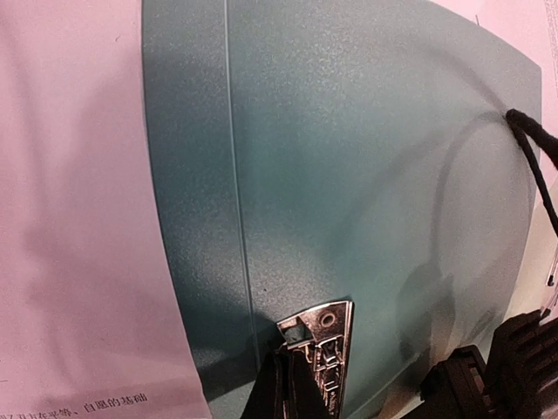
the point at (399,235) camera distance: 4.1 in
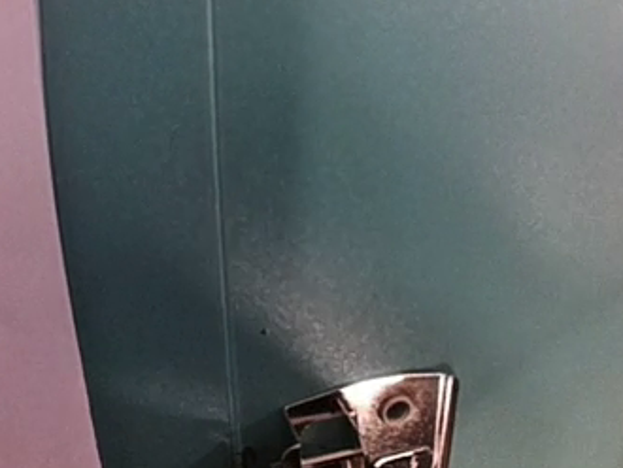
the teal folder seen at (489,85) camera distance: 3.7 in
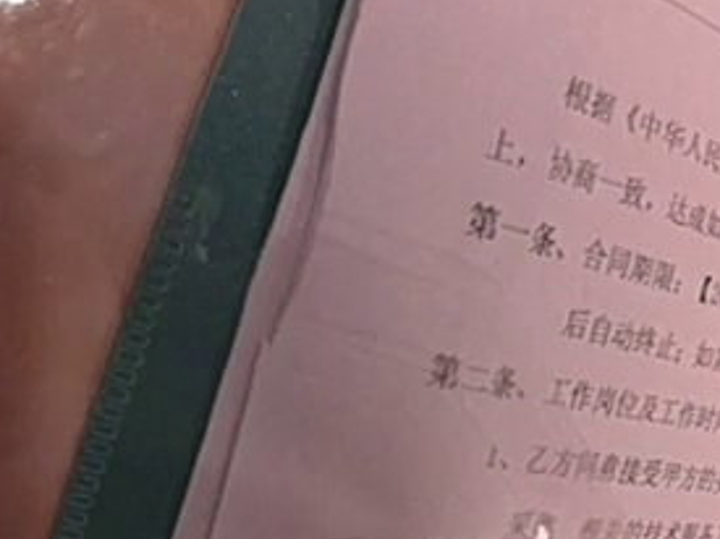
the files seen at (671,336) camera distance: 4.8 in
